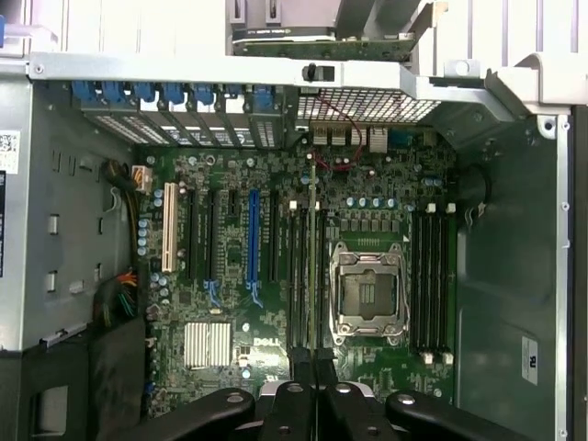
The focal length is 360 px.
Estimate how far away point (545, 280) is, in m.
0.232
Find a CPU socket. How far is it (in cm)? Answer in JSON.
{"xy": [368, 294], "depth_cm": 36.3}
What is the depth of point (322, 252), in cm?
36.3
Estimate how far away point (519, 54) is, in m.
0.401
